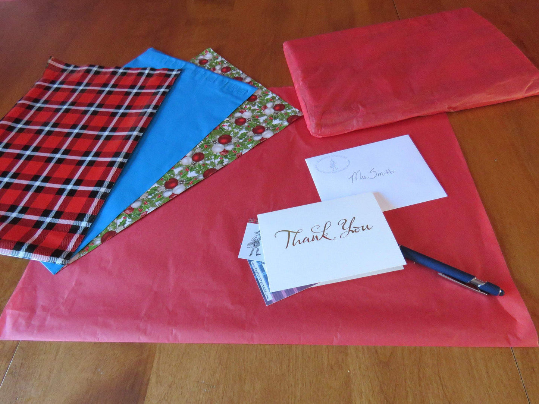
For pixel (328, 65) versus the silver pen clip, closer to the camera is the silver pen clip.
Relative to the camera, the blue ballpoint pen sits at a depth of 373 mm.
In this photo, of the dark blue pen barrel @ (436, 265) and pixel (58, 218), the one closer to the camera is the dark blue pen barrel @ (436, 265).
